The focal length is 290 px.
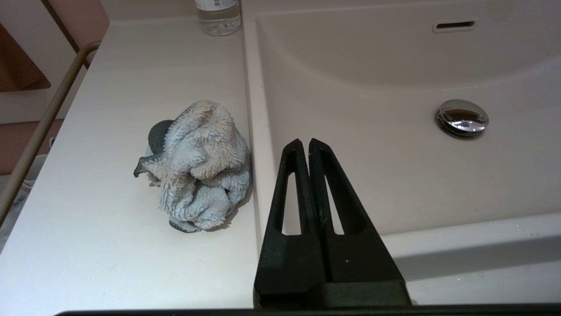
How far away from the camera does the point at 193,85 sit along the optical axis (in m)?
0.399

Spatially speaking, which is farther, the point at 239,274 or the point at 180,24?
the point at 180,24

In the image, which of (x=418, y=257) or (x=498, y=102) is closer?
(x=418, y=257)

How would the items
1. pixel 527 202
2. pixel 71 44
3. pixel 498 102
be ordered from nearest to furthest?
pixel 527 202 < pixel 498 102 < pixel 71 44

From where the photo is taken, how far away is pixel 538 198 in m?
0.291

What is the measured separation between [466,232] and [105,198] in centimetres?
30.6

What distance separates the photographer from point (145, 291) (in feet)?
0.717

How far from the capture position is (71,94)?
0.411m

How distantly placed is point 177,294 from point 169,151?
0.359 feet

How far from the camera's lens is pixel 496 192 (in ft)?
0.974

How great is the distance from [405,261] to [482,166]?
0.702ft

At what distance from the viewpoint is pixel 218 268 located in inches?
9.01

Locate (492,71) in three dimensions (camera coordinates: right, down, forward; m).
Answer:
(0.319, -0.137, 0.426)

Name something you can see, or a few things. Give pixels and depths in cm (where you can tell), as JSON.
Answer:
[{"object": "fluffy pale grey towel", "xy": [199, 164], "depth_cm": 21.1}, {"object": "cream-white sink basin", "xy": [394, 87], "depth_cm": 42.0}, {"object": "chrome drain plug", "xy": [462, 117], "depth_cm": 35.9}, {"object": "rail", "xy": [39, 131]}, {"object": "counter", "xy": [131, 87], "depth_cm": 39.9}]

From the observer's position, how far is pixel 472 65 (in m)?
0.419

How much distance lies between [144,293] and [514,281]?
28.2 cm

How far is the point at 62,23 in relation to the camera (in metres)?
0.580

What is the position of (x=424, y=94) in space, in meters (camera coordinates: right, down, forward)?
(0.208, -0.100, 0.411)
